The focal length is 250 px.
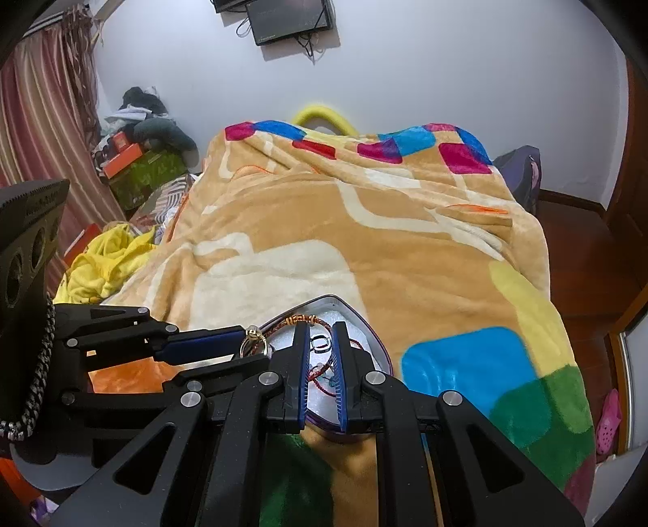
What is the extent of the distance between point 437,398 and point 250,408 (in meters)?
0.06

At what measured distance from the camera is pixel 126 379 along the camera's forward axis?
158mm

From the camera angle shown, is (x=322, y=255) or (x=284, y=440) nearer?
(x=284, y=440)

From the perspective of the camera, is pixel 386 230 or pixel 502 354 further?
pixel 386 230

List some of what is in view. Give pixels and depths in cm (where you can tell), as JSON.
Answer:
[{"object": "silver ring", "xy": [321, 343]}, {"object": "yellow cloth", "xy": [105, 264], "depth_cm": 48.2}, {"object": "black screen", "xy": [287, 18]}]

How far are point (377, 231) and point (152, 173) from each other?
5.277ft

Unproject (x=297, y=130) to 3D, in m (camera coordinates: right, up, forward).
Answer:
(-0.053, 0.389, 0.633)

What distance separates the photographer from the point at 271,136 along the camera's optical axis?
0.55 metres

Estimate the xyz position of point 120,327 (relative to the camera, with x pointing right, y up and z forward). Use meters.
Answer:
(-0.114, -0.034, 0.111)

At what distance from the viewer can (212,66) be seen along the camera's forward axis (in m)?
1.00

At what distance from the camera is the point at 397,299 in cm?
19.5

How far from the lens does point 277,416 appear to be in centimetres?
6.6

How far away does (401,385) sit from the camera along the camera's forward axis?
72 millimetres

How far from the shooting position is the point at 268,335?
0.549 feet

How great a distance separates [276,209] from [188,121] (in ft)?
5.20

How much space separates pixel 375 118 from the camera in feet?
3.59

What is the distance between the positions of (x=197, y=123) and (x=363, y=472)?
1.80 metres

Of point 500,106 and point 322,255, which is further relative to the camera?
point 500,106
